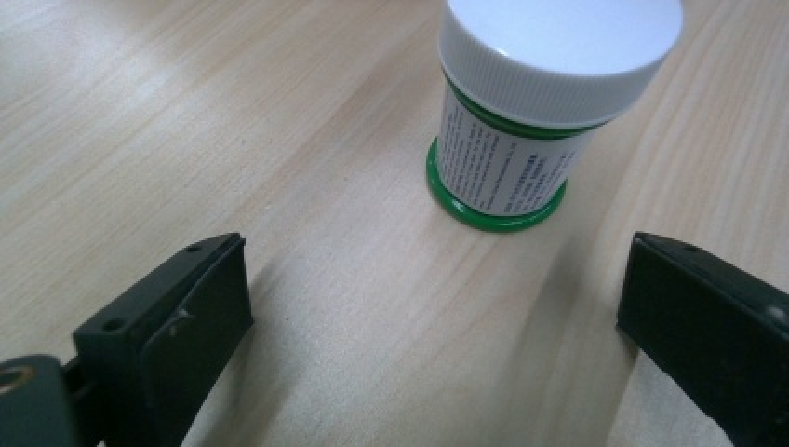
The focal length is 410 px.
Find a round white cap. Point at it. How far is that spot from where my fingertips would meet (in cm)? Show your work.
Where the fingertips would meet: at (429, 250), depth ≈ 11.4 cm
Round white cap: at (551, 60), depth ≈ 6.2 cm
Ahead = object depth − fingertip depth = 6.2 − 11.4 = -5.2 cm
Right of the fingertips ≈ 1.5 cm
Down from the fingertips ≈ -3.3 cm
Straight-line distance = √(ahead² + right² + down²) = √((-5.2)² + 1.5² + (-3.3)²) = 6.3 cm
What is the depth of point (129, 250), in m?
0.107
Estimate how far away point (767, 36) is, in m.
0.152
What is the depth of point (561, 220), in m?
0.115
